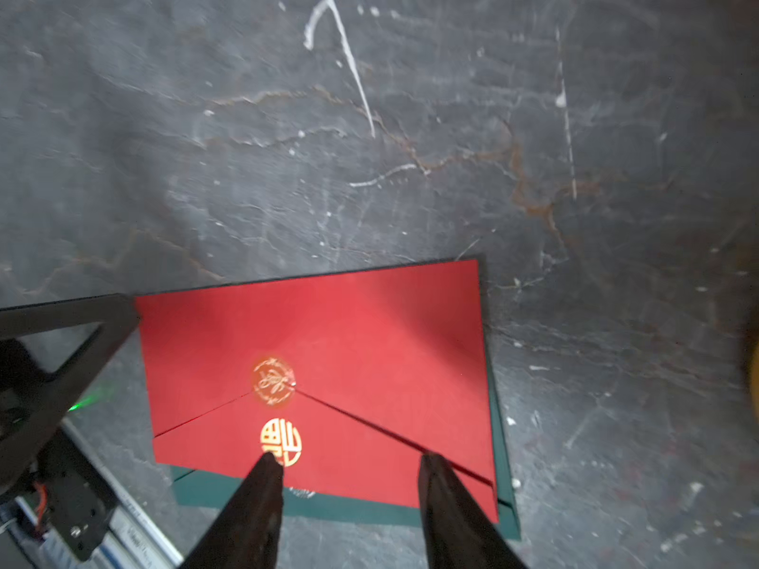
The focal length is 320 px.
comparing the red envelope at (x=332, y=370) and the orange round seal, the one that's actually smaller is the orange round seal.
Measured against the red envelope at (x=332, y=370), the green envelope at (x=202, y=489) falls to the left in the image.
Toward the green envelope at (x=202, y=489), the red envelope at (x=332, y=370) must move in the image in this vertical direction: down.
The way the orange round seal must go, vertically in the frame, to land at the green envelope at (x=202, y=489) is down.
